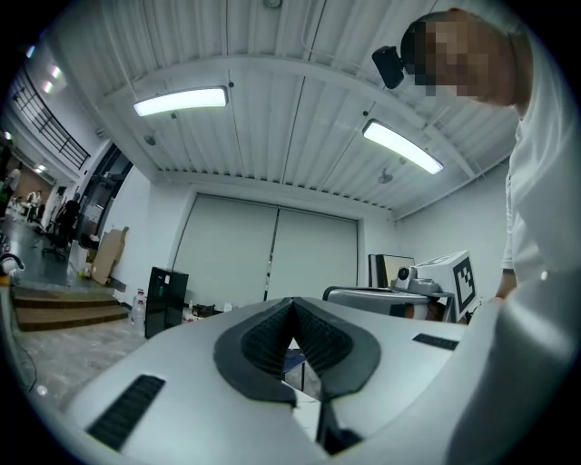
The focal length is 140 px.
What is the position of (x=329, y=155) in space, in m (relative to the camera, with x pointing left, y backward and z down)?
(-0.568, -1.850, -1.115)

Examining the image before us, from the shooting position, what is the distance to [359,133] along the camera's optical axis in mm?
1401

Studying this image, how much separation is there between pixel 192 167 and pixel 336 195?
3.05 meters

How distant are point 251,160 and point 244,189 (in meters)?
0.61

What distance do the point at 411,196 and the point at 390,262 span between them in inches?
58.44

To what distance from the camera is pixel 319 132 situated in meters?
1.50

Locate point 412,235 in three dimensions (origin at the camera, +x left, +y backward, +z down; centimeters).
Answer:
(-279.3, -253.9, 11.3)

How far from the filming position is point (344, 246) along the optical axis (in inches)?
111.07

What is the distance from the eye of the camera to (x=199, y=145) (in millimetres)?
1779

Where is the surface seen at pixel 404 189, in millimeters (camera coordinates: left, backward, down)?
(-2231, -2182, -814)

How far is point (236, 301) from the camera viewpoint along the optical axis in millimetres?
2148

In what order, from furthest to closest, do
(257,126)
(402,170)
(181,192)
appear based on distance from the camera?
(181,192)
(402,170)
(257,126)

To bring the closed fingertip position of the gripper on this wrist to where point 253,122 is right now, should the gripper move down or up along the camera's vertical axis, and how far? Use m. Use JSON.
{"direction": "up", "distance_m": 1.429}

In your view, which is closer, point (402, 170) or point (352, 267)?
point (402, 170)

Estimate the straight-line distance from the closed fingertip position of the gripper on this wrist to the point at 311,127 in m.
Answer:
1.91

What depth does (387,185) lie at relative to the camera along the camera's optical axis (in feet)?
7.25

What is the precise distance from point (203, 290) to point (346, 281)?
272.1 cm

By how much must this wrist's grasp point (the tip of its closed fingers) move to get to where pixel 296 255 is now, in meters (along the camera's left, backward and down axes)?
(-0.100, -2.489, 0.425)

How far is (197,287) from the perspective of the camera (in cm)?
208.0

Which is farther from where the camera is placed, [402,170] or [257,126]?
[402,170]

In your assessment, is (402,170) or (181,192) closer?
(402,170)

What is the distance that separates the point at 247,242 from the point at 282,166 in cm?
151.5

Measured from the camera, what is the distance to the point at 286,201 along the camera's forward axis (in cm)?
268.9

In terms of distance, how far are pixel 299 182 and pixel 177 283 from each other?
8.628 ft

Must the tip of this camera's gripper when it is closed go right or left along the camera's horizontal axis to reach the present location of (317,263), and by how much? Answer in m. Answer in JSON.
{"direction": "right", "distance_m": 0.511}

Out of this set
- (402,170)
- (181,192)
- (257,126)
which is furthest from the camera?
(181,192)

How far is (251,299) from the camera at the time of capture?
221.3 cm
